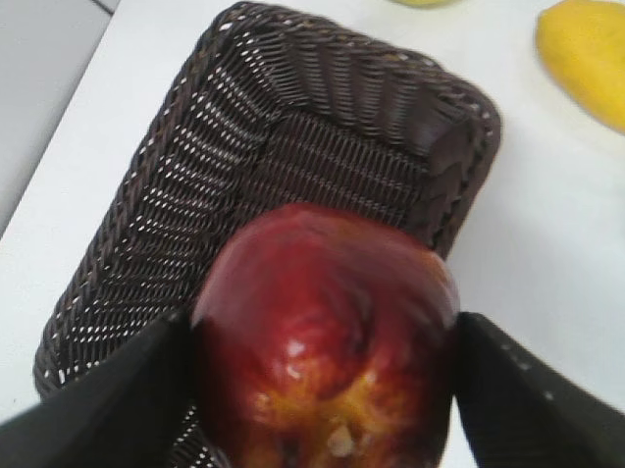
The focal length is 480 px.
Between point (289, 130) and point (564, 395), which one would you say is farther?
point (289, 130)

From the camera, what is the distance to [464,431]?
0.114 metres

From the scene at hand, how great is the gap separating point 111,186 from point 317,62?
21.1cm

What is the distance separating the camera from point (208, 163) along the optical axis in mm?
360

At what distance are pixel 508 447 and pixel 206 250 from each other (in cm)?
32.5

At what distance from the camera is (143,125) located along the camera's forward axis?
1.366 ft

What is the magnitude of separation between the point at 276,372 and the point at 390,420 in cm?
2.4

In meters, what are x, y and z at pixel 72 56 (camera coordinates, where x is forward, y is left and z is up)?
(0.450, 0.224, 0.166)

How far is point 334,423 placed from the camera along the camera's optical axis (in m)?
0.094

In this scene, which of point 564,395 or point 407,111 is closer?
point 564,395

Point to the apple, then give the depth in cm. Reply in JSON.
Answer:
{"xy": [327, 340], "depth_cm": 9.1}

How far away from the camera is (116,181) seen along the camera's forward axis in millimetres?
415

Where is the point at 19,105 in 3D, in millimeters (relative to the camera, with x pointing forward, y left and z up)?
(430, 261, 114)

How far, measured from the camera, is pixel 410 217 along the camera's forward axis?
0.355m

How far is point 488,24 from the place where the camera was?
36.4cm

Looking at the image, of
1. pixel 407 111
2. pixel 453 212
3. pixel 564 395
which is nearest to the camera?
pixel 564 395

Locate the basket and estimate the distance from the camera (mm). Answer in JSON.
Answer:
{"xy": [166, 193], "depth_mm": 342}

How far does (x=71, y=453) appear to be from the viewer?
0.066 metres

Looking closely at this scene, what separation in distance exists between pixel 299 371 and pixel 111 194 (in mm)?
370
